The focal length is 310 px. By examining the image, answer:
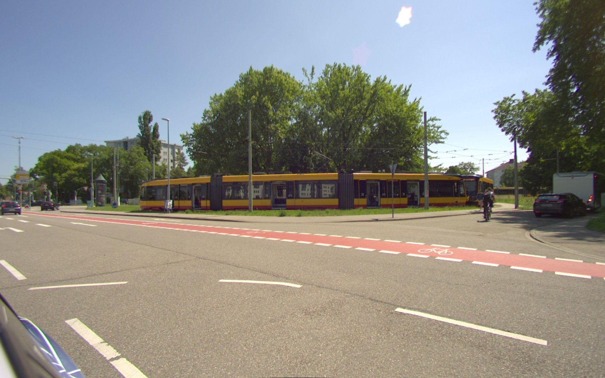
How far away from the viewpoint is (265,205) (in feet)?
89.8

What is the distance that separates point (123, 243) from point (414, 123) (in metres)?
39.3

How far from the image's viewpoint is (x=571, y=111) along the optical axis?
2228 cm

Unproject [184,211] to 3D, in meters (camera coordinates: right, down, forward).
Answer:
(-11.06, 2.24, 30.67)

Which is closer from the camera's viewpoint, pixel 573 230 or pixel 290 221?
pixel 573 230

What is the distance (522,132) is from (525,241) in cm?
2164

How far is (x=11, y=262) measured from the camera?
753 cm

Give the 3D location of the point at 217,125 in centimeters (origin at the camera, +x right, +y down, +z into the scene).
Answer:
(-1131, -857, 4455)

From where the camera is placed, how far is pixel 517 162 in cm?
3221

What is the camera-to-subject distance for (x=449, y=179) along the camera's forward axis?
97.3 feet

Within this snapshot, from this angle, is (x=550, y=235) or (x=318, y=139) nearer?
(x=550, y=235)

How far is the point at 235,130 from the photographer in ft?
145

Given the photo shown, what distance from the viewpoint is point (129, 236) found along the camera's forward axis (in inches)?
487

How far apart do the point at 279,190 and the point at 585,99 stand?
79.9 ft

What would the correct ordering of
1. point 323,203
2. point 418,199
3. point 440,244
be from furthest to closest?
point 418,199 → point 323,203 → point 440,244

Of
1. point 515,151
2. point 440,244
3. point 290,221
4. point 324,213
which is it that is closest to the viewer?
point 440,244

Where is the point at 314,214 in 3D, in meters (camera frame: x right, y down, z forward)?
(1.21, 1.90, 23.58)

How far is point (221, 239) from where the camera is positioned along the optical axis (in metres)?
10.8

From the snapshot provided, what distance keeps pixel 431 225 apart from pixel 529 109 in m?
19.9

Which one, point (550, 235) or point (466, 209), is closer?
point (550, 235)

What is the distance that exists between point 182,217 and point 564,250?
75.5ft

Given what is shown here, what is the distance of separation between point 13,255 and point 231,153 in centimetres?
3533

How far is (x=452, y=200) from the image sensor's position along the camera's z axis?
2960 centimetres
